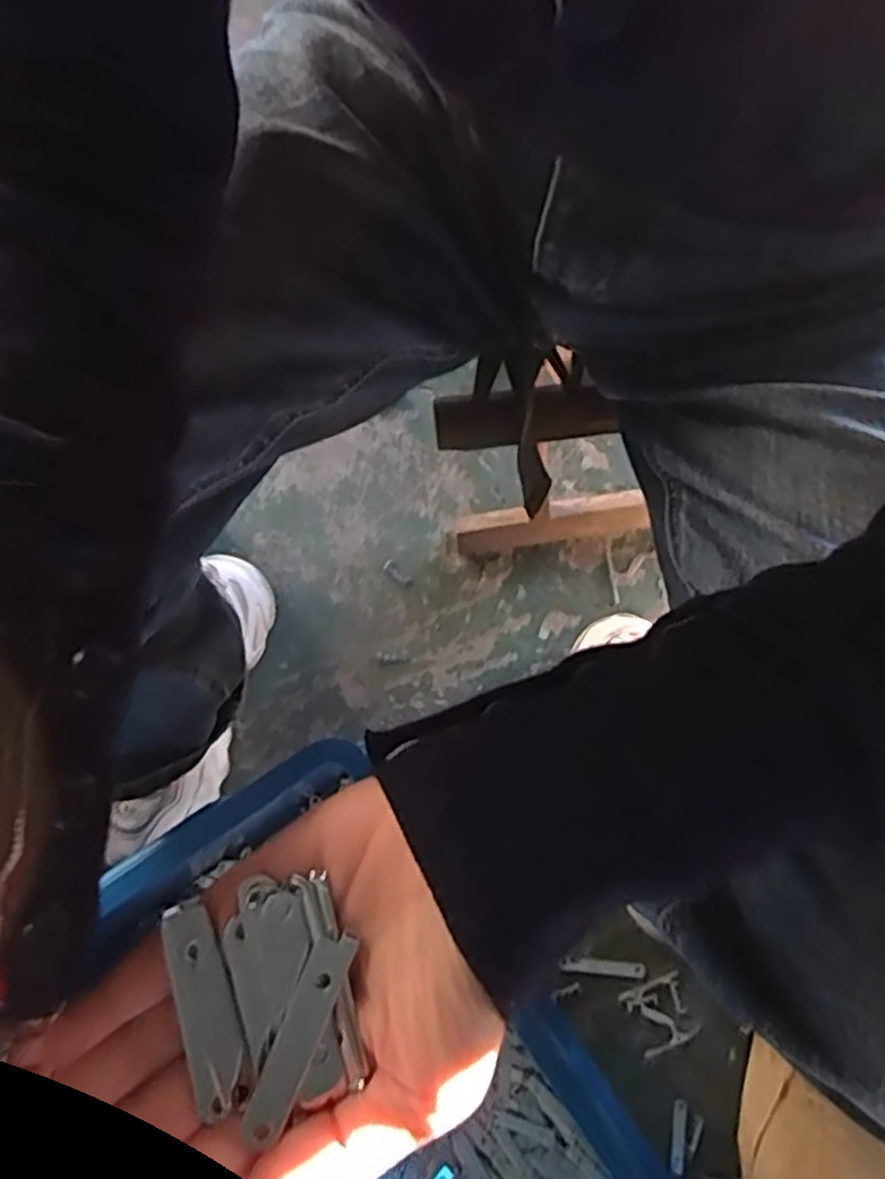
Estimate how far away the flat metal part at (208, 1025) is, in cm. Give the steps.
Edges: (181, 902), (227, 1115)
True span ≈ 5.4 cm
Span in pixels = sqrt((227 - 181)^2 + (1115 - 902)^2) = 218 px
Focal length ≈ 810 px
Distance from the camera = focal length * true span / span in pixels = 810 * 5.4 / 218 = 20.1 cm
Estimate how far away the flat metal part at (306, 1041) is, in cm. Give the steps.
Edges: (348, 935), (261, 1147)
True span ≈ 5.6 cm
Span in pixels = sqrt((348 - 261)^2 + (1147 - 935)^2) = 229 px
Distance from the camera = focal length * true span / span in pixels = 810 * 5.6 / 229 = 19.8 cm
